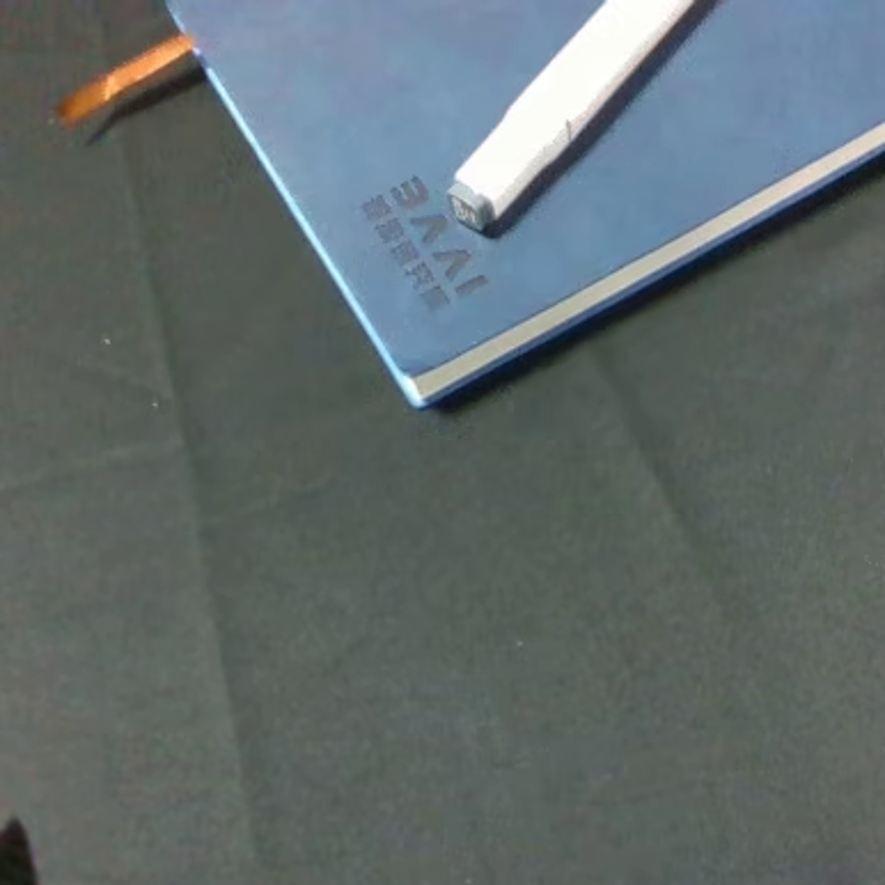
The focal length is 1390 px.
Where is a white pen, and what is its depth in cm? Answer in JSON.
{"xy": [562, 102], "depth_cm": 37.1}
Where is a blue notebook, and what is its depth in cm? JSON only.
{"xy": [363, 102], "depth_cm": 38.7}
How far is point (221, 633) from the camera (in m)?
0.350
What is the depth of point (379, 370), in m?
0.378
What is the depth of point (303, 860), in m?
0.328
